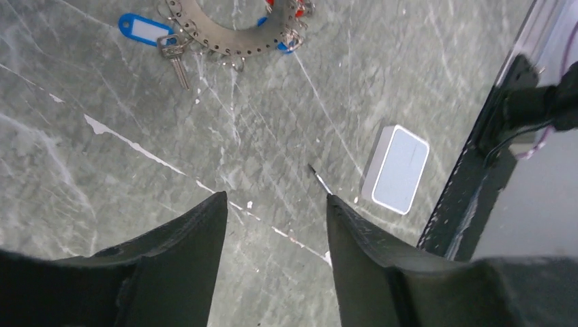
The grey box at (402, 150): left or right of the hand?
Right
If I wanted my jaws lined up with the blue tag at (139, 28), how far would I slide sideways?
Left: 13.5 cm
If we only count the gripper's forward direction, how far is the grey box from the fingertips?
17.8 cm
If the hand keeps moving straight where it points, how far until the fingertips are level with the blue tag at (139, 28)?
18.9 cm
